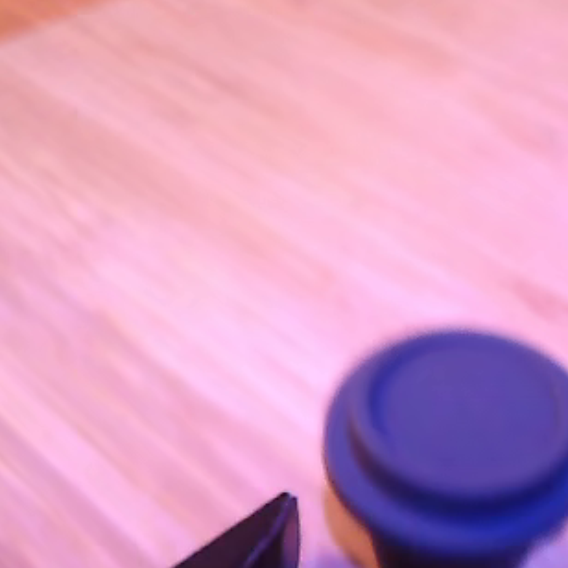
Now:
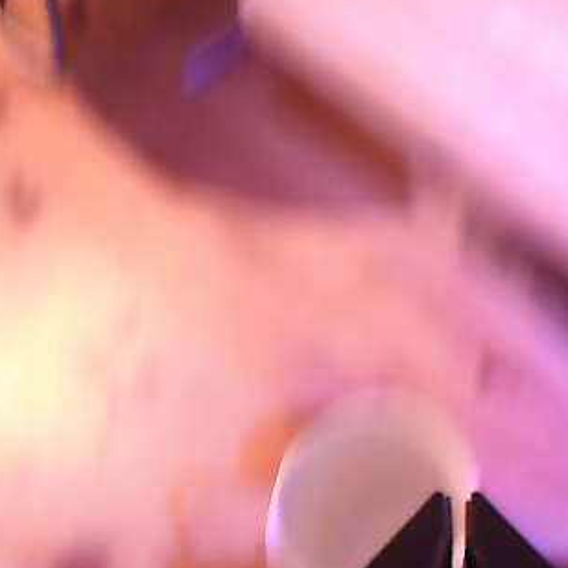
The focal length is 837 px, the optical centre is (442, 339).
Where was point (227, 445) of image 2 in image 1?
out of view
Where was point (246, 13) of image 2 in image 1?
out of view
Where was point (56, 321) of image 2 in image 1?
out of view
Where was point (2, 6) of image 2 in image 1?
out of view
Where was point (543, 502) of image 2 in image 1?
out of view
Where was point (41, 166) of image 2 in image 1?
out of view
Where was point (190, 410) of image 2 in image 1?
out of view
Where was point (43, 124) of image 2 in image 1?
out of view
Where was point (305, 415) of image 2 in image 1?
out of view
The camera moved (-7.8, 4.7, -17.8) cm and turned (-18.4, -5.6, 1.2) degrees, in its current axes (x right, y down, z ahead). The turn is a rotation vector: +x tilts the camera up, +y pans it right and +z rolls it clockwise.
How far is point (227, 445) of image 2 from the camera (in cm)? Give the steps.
In image 1: out of view, so can't triangulate
Estimated depth: about 44.0 cm
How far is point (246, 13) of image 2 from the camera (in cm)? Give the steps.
In image 1: out of view, so can't triangulate
Estimated depth: about 37.3 cm
